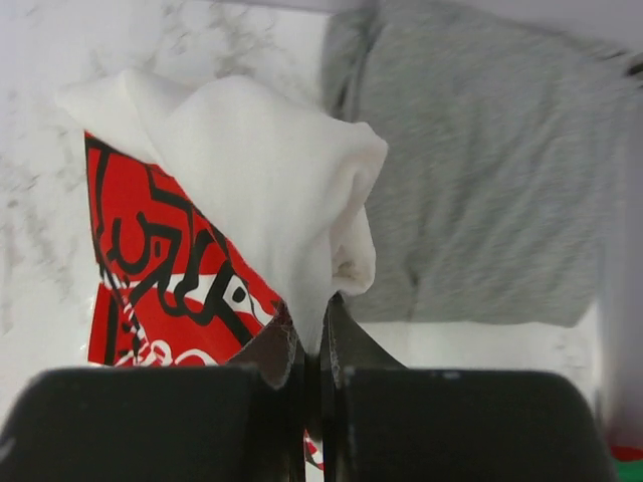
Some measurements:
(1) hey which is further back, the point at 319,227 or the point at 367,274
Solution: point at 367,274
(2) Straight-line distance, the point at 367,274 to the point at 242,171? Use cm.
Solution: 5.8
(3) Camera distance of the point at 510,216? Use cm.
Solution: 32.7
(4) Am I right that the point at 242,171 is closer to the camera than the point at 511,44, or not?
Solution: Yes
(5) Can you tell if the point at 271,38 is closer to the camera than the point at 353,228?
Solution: No
